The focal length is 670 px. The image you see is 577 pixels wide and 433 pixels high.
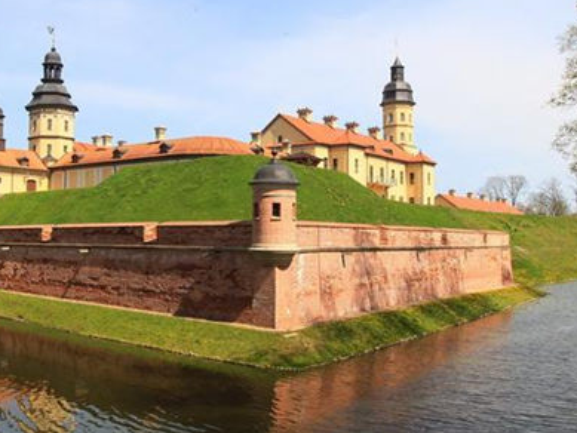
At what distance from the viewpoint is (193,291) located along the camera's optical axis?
2262 centimetres

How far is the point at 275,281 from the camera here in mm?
20627

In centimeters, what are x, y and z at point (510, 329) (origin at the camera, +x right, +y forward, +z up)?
(881, 2764, -453)

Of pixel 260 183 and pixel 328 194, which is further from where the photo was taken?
pixel 328 194

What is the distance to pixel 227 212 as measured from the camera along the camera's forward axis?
30.6m

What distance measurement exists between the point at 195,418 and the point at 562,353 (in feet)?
44.4

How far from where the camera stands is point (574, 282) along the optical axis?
5126cm

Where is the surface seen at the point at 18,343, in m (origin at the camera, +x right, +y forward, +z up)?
(-9.21, 22.13, -4.33)

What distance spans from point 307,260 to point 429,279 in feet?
35.4

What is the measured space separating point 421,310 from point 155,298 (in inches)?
440

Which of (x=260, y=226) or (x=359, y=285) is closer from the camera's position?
(x=260, y=226)

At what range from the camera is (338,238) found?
2418cm

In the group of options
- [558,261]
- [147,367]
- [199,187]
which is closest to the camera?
[147,367]

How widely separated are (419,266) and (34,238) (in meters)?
17.6

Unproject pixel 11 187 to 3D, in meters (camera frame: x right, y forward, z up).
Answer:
(-22.85, 53.33, 2.38)

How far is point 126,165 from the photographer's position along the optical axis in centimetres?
5055

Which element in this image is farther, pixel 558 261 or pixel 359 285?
pixel 558 261

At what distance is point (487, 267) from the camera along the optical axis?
128ft

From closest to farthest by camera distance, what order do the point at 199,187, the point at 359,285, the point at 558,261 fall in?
1. the point at 359,285
2. the point at 199,187
3. the point at 558,261

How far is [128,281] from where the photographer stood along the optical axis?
25.0 meters

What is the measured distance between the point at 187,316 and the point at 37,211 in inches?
945

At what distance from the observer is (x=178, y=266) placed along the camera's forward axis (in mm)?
23161

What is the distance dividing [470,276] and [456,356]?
51.0ft
